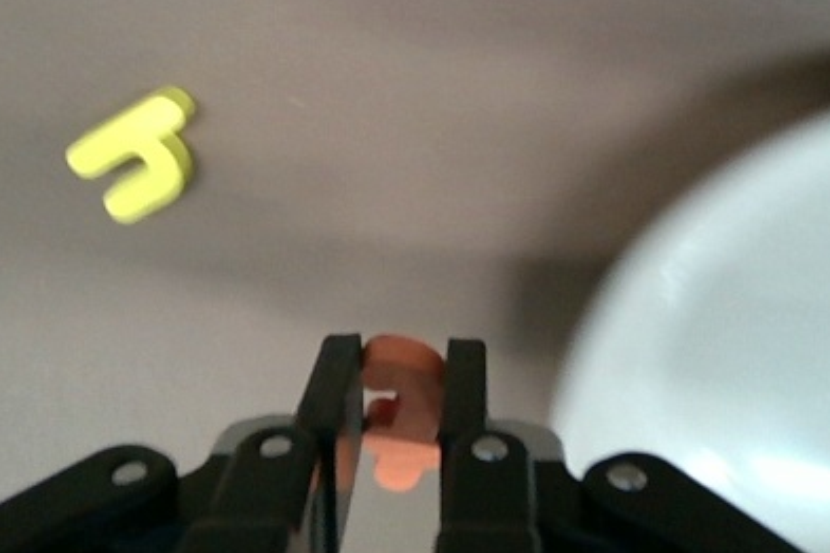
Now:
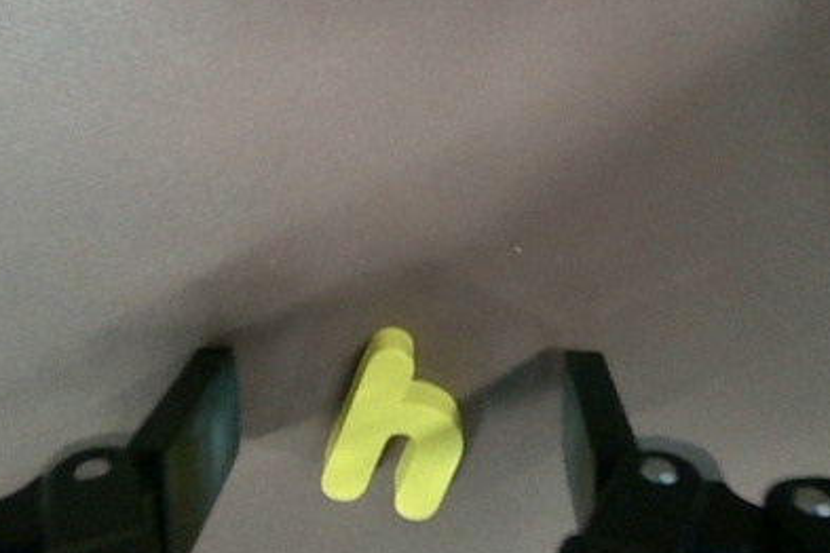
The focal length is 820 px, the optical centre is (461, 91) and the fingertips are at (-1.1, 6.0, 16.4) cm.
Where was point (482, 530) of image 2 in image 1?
[160, 254]
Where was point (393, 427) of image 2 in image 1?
[138, 149]
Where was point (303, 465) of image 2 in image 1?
[61, 134]
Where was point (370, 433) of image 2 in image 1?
[119, 143]
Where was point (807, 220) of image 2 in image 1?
[482, 210]
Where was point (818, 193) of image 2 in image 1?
[499, 200]
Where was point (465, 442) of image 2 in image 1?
[185, 188]
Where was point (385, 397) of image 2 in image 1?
[147, 126]
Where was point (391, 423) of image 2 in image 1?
[138, 145]
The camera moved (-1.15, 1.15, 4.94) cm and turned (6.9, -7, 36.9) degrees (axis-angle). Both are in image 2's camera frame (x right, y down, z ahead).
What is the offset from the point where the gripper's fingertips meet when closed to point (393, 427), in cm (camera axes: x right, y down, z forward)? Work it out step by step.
Same point in image 1: (138, 149)
Lens distortion: small
Without the rotation = (138, 149) rotated by (-6.9, 7, -36.9) degrees = (363, 391)
Disparity in y = 391 - 427 = -36 px
Pixels from centre = 391 - 91 = 300 px
Depth = (focal length * move down - pixels from centre * move ahead) / disparity = (820 * 1.15 - 300 * 4.94) / (-36) = (943 - 1482) / (-36) = -539 / (-36) = 15.0 cm
Right of the camera = (x - centre x) * depth / focal length = (393 - 461) * 15.0 / 820 = -1.2 cm
Down from the camera = (y - centre y) * depth / focal length = (427 - 91) * 15.0 / 820 = 6.1 cm
From the fingertips = (right, down, depth) - fingertips = (-1.2, 6.1, 15.0) - (-1.1, 6.0, 16.4) = (-0.1, 0.1, -1.4) cm
Between the fingers? yes
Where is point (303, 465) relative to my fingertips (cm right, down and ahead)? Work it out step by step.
Same point in image 1: (61, 134)
Lens distortion: small
Without the rotation = (61, 134) rotated by (-6.9, 7, -36.9) degrees = (295, 422)
Disparity in y = 422 - 465 = -43 px
Pixels from centre = 422 - 91 = 331 px
Depth = (focal length * move down - pixels from centre * move ahead) / disparity = (820 * 1.15 - 331 * 4.94) / (-43) = (943 - 1635.14) / (-43) = -692.14 / (-43) = 16.1 cm
Right of the camera = (x - centre x) * depth / focal length = (303 - 461) * 16.1 / 820 = -3.1 cm
Down from the camera = (y - centre y) * depth / focal length = (465 - 91) * 16.1 / 820 = 7.3 cm
From the fingertips = (right, down, depth) - fingertips = (-3.1, 7.3, 16.1) - (-1.1, 6.0, 16.4) = (-2.0, 1.3, -0.3) cm
Between the fingers? maybe
